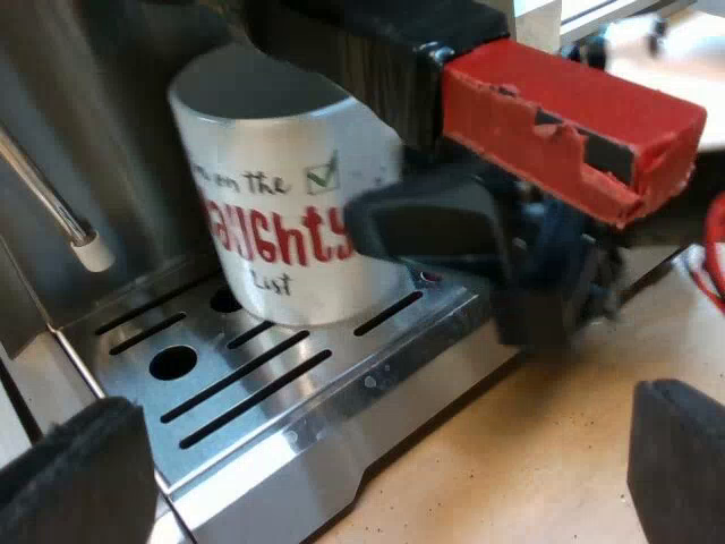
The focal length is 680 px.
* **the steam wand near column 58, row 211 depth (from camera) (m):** 0.272
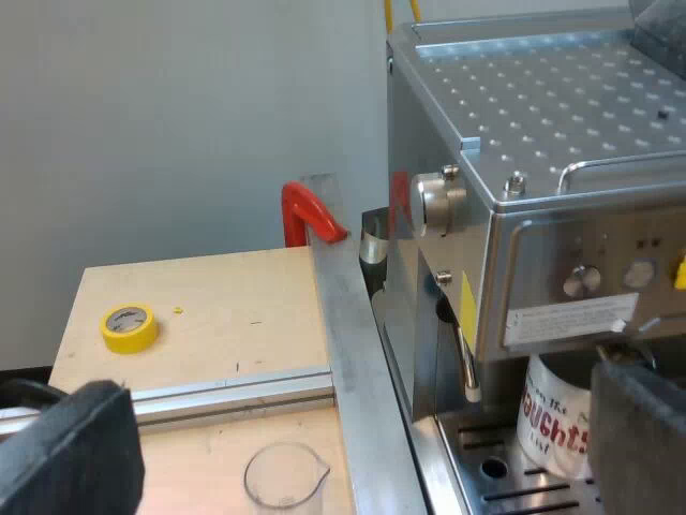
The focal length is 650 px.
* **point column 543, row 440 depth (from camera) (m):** 0.478
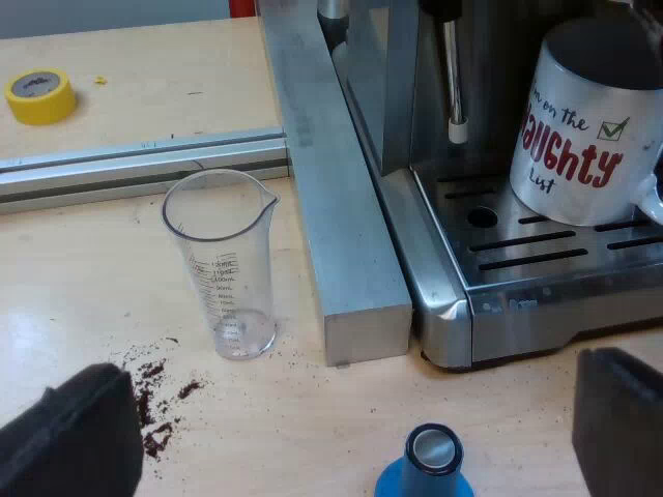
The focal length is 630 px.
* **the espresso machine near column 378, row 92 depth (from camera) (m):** 0.405
